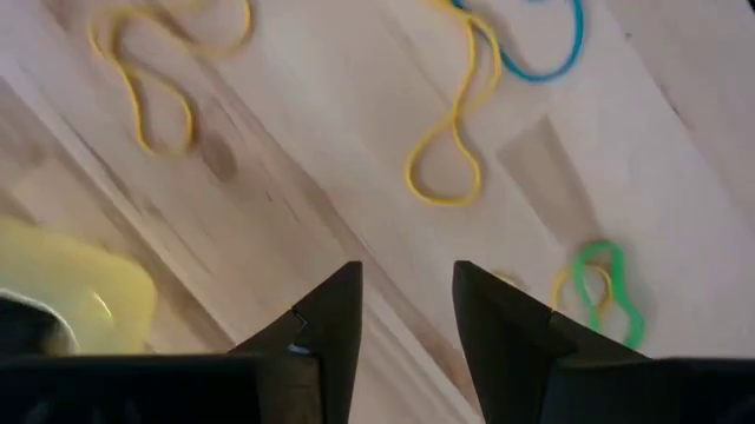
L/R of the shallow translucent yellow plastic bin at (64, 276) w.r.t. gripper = left
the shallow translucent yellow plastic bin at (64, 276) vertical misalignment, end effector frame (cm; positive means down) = 5.2
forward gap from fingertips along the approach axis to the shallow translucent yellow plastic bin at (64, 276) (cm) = 9.6
